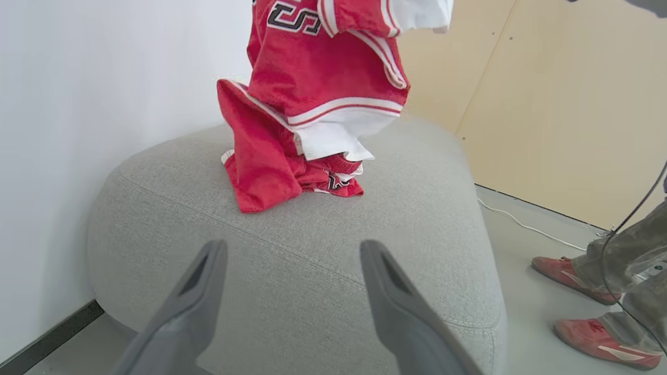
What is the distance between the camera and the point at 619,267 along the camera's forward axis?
1050mm

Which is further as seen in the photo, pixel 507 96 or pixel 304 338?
pixel 507 96

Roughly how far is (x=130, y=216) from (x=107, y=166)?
0.138m

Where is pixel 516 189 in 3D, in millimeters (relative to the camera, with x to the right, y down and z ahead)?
(927, 14, 1792)

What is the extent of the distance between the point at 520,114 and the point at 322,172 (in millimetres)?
1579

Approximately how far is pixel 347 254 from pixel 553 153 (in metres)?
1.700

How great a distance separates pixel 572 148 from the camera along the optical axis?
5.467 feet

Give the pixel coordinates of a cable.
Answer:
(641, 202)

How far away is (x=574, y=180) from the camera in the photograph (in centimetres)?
170.8

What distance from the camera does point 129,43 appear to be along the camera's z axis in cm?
42.9

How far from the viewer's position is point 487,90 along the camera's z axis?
1.683m

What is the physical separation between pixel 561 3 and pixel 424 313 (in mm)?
1814

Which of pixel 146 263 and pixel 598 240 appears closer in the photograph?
pixel 146 263

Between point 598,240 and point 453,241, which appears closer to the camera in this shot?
point 453,241

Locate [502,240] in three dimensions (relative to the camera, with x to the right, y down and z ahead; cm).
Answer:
(64.9, 20.4, 134.7)

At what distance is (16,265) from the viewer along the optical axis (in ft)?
1.233

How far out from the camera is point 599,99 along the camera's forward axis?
157.1cm

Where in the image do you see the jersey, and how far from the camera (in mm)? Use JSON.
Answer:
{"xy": [329, 66], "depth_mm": 325}

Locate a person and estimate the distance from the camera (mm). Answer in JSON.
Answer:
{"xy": [651, 287], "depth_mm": 832}

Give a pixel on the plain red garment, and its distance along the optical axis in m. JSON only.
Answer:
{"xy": [262, 163], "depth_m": 0.365}

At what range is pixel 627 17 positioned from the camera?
145.1cm

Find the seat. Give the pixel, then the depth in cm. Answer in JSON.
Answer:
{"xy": [424, 225], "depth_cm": 43.5}
